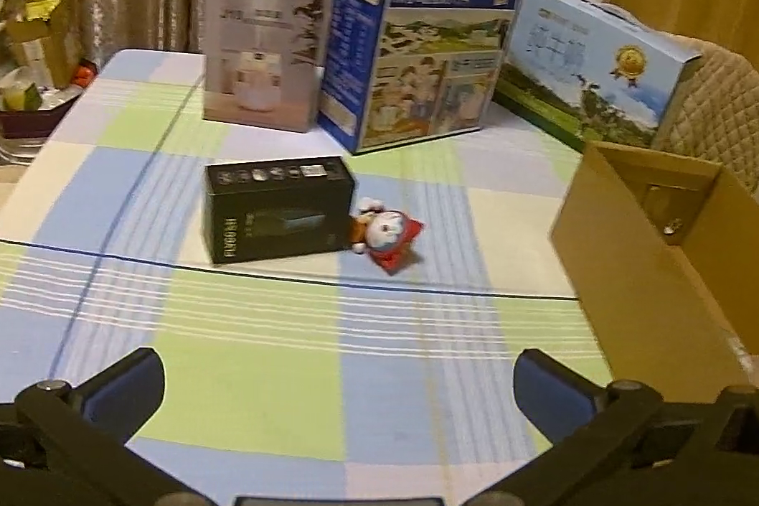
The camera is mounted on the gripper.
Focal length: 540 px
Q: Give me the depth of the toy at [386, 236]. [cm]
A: 47.8 centimetres
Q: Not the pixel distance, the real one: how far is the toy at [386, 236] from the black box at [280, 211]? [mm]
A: 98 millimetres
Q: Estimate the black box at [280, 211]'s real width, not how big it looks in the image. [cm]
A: 8.8 centimetres
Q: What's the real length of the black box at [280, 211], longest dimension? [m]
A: 0.127 metres
